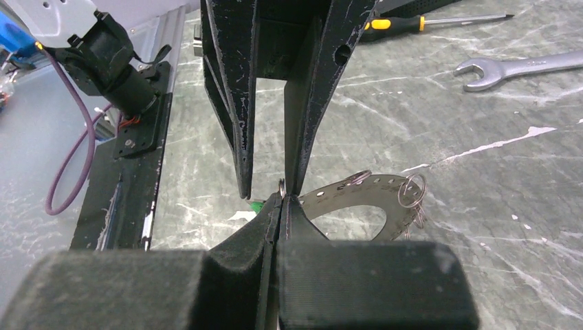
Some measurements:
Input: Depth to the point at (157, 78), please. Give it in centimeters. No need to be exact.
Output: ~51 centimeters
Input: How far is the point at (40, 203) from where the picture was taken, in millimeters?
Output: ~441 millimeters
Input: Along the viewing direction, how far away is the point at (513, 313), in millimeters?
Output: ~211 millimeters
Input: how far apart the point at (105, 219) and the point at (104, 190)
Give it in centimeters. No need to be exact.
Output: ~5 centimeters
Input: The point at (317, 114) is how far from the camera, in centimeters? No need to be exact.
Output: ~15 centimeters
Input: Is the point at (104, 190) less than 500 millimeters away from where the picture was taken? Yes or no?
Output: yes
